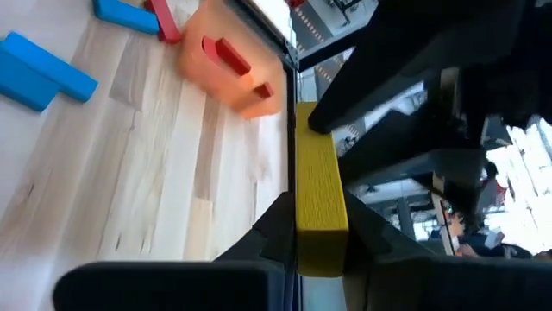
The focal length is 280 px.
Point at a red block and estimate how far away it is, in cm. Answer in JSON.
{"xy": [228, 54], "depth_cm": 50.1}
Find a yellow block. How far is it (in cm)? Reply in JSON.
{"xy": [321, 212], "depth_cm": 8.4}
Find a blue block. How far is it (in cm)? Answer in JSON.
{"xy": [78, 85], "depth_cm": 27.9}
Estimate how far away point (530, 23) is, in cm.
12.0
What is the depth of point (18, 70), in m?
0.242
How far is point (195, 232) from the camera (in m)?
0.367
